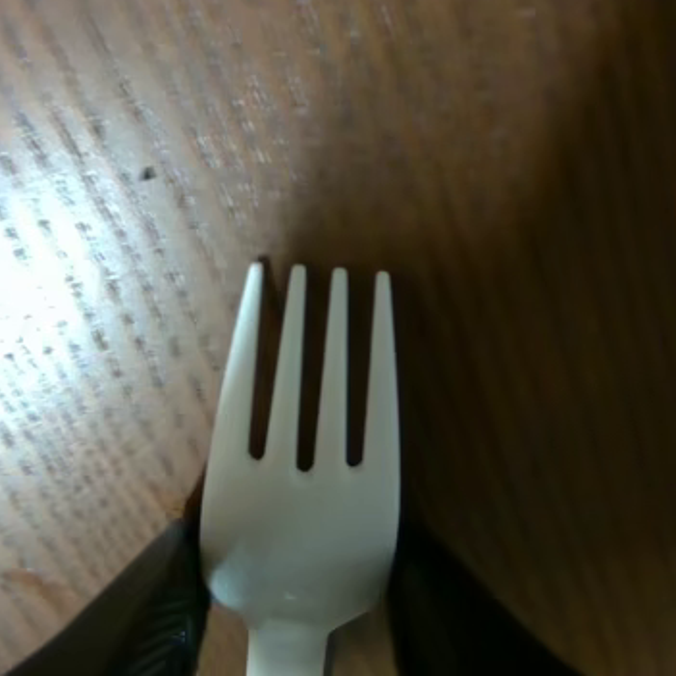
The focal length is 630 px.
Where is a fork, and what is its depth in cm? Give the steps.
Pixel: (299, 524)
Edges: (207, 467), (400, 476)
Apparent span = sqrt((400 - 207)^2 + (476 - 467)^2) = 193 px
Physical span: about 2.4 cm
Depth = focal length * physical span / apparent span = 630 * 2.4 / 193 = 7.8 cm
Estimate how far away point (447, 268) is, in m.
0.076
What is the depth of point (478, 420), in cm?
8.5
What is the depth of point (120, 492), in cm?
9.1
